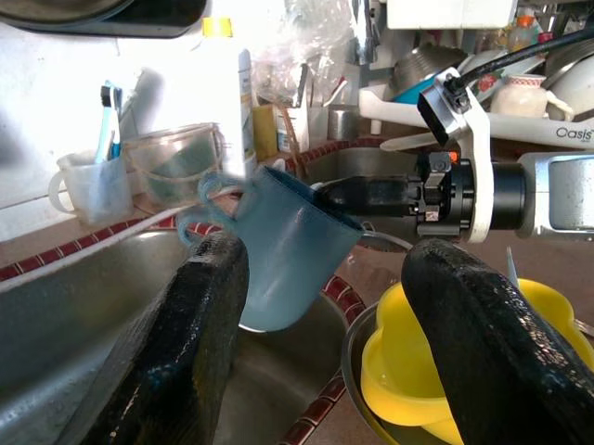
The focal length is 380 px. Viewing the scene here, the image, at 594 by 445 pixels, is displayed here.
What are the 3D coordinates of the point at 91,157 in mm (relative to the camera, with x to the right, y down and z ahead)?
(-256, -79, 461)

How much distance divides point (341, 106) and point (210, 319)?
79.3 centimetres

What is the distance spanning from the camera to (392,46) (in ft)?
2.85

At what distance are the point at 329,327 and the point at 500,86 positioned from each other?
22.98 inches

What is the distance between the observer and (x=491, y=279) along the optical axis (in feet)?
0.24

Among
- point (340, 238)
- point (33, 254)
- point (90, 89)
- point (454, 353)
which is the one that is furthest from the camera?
point (90, 89)

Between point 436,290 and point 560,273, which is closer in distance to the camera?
point 436,290

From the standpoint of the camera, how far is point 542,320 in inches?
2.56

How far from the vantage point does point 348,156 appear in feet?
2.64

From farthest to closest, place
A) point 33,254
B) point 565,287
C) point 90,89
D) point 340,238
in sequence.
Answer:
point 90,89, point 33,254, point 565,287, point 340,238

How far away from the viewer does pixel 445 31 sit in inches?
31.56

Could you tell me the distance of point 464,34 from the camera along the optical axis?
804mm

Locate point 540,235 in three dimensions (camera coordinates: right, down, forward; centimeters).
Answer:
(15.5, 0.9, 23.8)

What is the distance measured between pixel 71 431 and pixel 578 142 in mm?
740

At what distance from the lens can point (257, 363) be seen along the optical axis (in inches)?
17.79

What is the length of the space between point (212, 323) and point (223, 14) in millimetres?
617

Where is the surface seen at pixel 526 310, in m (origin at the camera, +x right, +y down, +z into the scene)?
(0.041, 0.016, 0.066)

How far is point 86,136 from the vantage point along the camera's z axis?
0.47 meters

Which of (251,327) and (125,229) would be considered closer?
(251,327)

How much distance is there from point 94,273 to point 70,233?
0.06m

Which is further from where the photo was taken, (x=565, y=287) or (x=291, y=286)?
(x=565, y=287)

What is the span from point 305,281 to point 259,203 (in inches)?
2.33

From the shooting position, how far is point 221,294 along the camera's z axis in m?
0.07
